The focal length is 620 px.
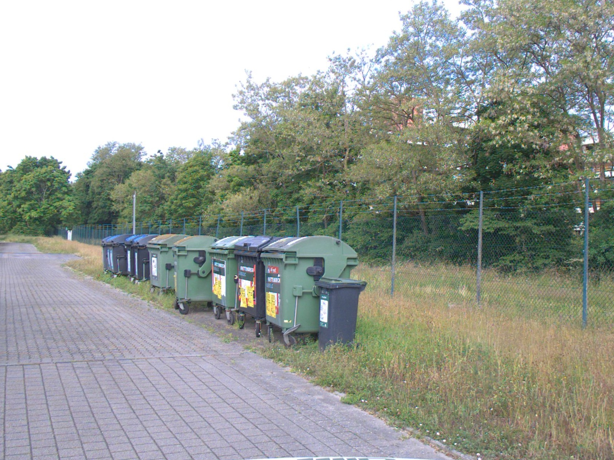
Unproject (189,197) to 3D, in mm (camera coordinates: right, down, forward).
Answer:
(-13491, -3518, 71710)

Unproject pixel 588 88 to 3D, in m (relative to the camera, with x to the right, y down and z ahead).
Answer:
(11.04, -5.30, 24.34)

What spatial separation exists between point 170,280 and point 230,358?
7.00 meters

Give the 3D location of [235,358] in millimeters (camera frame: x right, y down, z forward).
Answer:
(-867, 1484, 7556)

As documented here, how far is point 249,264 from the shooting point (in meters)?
9.61

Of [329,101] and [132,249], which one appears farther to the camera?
[329,101]

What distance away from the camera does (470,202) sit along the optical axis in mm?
30659

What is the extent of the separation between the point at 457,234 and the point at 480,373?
2546 centimetres

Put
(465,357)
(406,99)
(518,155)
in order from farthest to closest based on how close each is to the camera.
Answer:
(406,99), (518,155), (465,357)

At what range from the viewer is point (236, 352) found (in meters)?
7.84

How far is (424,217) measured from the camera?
123 ft

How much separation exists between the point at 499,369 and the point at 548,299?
10232mm

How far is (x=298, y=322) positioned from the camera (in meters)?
7.99

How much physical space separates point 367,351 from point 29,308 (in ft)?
24.5

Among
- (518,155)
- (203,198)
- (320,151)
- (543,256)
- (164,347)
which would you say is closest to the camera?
(164,347)

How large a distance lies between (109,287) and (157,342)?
1049cm

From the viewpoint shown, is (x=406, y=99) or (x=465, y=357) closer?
(x=465, y=357)

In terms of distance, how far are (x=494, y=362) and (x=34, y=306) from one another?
9.17m

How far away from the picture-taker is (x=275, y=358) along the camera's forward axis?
7.57 metres

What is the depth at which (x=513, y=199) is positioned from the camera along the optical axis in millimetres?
27377

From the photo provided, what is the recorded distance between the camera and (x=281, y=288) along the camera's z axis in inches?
324

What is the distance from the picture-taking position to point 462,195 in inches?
1128
